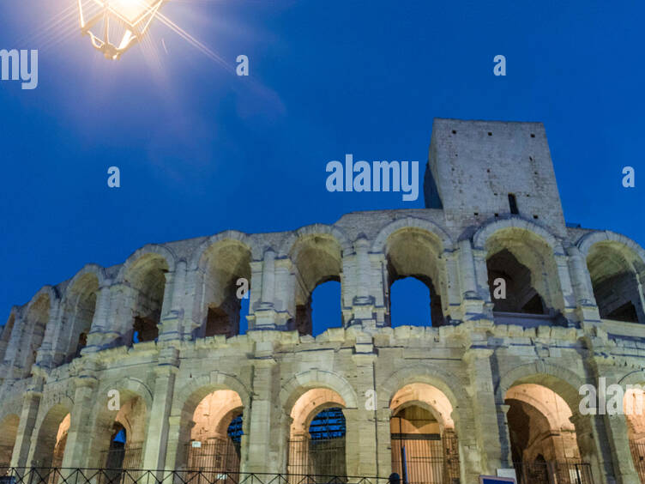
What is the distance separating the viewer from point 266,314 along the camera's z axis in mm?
21943

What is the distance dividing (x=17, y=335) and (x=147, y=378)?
953 centimetres

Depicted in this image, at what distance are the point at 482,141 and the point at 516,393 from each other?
1105cm

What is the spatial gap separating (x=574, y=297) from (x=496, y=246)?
378 centimetres

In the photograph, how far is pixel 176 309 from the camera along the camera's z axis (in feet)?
76.8

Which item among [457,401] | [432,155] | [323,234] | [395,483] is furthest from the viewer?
[432,155]

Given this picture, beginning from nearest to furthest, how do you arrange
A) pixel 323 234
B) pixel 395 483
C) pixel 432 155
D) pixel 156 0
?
pixel 156 0, pixel 395 483, pixel 323 234, pixel 432 155

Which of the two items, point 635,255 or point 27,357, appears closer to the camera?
point 635,255

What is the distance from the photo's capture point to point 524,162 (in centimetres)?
2558

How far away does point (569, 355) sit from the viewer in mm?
20530

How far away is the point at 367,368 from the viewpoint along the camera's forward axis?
67.2 ft

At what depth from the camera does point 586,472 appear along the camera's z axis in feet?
63.9

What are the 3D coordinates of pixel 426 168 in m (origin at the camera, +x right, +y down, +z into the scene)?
(5.41, -3.81, 29.86)

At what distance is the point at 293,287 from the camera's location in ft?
76.1

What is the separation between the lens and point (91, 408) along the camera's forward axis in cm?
2319

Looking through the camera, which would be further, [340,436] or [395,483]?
[340,436]

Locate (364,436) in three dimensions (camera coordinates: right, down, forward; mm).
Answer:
(1422, 6259, 19286)

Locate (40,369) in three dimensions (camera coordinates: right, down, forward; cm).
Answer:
(-1146, 517, 2549)

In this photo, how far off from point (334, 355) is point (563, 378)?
805 centimetres

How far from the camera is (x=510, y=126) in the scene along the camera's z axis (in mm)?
26851

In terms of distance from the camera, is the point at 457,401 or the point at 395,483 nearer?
the point at 395,483

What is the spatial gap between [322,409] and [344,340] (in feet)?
17.1

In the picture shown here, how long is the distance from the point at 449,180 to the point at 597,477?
12347 mm
